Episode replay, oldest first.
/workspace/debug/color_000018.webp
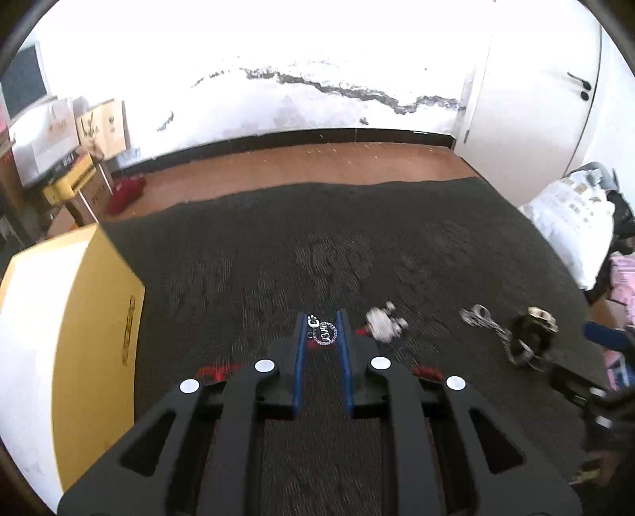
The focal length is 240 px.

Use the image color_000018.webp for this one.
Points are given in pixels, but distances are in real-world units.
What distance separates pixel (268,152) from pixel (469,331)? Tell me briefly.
Looks like 140.2 centimetres.
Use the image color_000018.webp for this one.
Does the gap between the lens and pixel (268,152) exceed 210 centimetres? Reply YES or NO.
NO
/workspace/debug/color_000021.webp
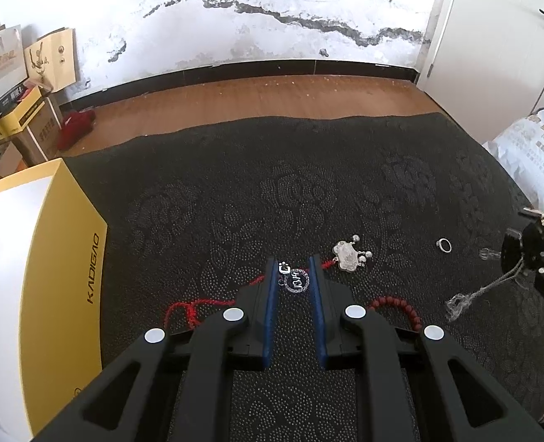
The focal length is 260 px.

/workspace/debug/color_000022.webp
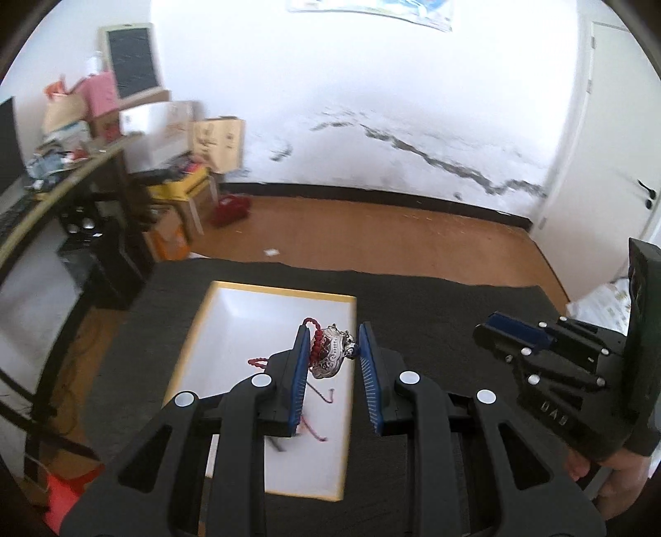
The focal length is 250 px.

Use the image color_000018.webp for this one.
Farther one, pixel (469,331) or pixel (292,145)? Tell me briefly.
Pixel (292,145), by depth.
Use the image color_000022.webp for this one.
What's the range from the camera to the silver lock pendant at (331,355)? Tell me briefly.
Maybe 12.5 centimetres.
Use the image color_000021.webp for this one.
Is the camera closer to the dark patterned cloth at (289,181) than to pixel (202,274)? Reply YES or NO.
NO
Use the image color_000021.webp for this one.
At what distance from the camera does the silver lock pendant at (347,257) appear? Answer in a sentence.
Its depth is about 23.9 centimetres.
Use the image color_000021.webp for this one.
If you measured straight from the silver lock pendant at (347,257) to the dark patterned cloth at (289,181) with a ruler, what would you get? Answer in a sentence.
That's roughly 11.4 centimetres.
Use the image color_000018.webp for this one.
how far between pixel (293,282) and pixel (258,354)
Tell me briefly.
Just about 8.5 centimetres.
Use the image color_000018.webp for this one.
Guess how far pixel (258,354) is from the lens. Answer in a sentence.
It's 20.2 centimetres away.
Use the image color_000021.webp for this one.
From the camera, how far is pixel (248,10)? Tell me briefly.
Close to 98.7 centimetres.
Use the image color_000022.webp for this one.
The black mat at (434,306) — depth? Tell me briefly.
Roughly 53.1 centimetres from the viewpoint.
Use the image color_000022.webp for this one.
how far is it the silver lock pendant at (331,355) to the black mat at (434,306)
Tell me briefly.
Roughly 46.9 centimetres in a straight line.
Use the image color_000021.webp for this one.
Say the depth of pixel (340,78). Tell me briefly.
137.8 centimetres.
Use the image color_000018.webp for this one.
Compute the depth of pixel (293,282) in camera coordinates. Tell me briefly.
Approximately 25.3 centimetres.
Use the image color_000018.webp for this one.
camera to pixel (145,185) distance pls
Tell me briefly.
Close to 116.0 centimetres.
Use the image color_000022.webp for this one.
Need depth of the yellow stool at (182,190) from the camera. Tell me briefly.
Around 106.5 centimetres.
